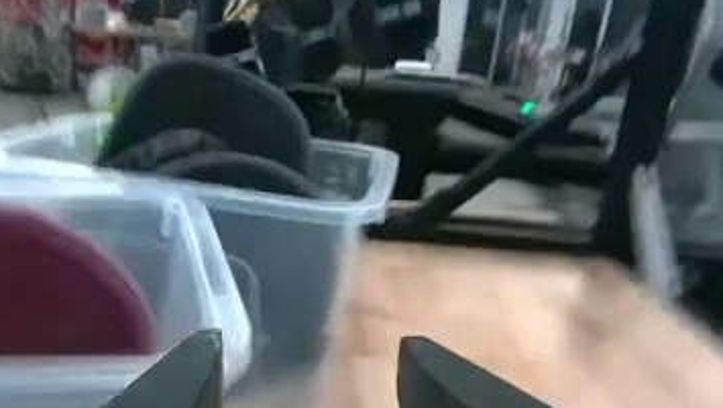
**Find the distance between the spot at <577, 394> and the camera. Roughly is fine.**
502 mm.

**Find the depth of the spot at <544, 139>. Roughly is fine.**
721 mm.

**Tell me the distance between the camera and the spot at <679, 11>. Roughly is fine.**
659 mm.

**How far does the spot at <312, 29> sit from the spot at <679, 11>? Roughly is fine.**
342 mm.

